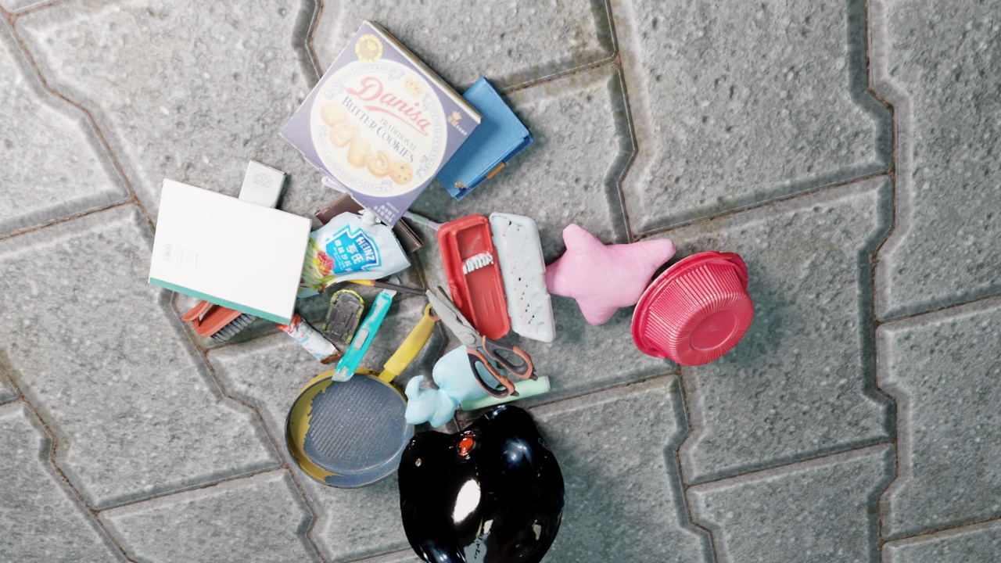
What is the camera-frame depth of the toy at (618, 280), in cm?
101.3
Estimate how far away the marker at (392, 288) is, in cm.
102.5
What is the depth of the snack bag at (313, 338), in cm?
107.1
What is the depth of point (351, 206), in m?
0.972
